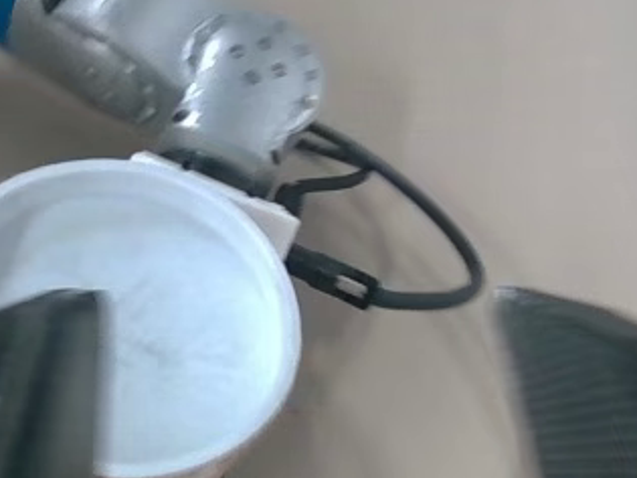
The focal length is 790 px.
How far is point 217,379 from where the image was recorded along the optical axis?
139mm

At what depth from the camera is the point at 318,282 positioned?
0.921ft

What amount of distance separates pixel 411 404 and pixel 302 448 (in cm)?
4.6

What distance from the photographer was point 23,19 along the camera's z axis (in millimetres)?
279

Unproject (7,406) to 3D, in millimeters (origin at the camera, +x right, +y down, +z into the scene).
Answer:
(-28, 15, 67)

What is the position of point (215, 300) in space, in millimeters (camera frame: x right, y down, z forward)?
(-20, 12, 148)

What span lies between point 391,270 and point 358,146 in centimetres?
5.9

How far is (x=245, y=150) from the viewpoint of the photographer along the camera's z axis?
263 millimetres

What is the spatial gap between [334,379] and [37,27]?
0.558ft

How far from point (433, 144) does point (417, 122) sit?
0.014 metres

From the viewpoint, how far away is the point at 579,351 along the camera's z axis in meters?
0.085

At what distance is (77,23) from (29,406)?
0.765 feet

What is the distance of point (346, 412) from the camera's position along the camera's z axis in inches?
11.48

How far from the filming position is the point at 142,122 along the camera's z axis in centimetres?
29.8

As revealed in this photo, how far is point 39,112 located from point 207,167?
4.74 inches

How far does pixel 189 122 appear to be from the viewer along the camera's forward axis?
0.264 meters

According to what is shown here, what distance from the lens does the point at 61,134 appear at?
13.10 inches

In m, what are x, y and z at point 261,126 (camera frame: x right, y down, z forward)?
(-0.020, -0.038, 0.268)
